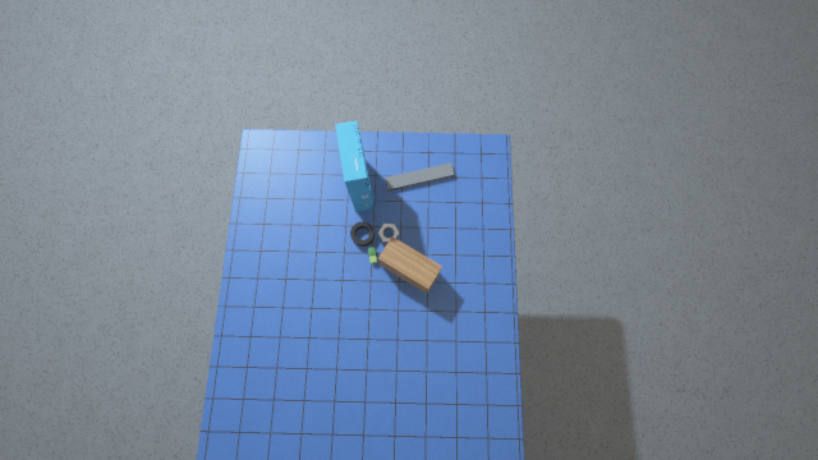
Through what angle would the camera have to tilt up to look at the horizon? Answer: 74°
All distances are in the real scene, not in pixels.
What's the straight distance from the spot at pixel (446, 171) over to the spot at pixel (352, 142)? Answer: 25.1cm
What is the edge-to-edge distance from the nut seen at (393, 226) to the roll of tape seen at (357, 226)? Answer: 0.9cm
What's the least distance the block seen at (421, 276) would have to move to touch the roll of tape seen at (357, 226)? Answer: 4.2cm
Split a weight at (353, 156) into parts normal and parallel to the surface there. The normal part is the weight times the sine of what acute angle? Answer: 90°
